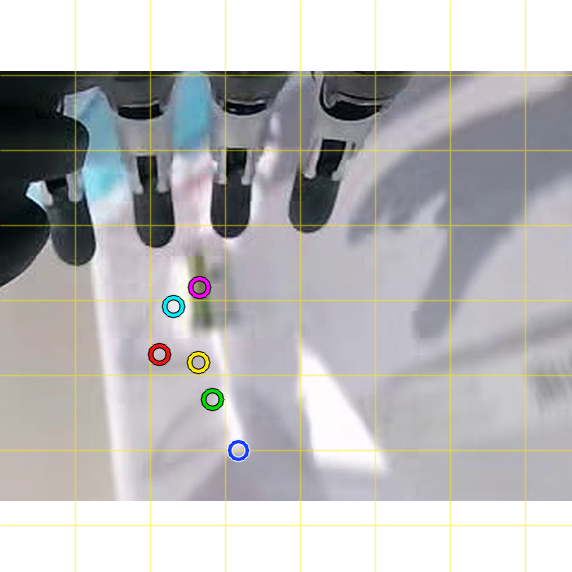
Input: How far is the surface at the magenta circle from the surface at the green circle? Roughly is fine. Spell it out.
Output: four inches
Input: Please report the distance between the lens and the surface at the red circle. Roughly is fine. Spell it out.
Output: seventeen inches
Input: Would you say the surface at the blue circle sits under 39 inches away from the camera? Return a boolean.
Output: true
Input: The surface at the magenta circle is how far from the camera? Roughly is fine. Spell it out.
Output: seventeen inches
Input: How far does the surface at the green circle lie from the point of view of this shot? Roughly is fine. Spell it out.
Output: seventeen inches
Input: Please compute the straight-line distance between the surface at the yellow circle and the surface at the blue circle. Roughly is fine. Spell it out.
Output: three inches
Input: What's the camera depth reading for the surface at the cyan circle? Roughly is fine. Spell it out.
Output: seventeen inches
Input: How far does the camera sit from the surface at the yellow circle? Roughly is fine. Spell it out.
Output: seventeen inches
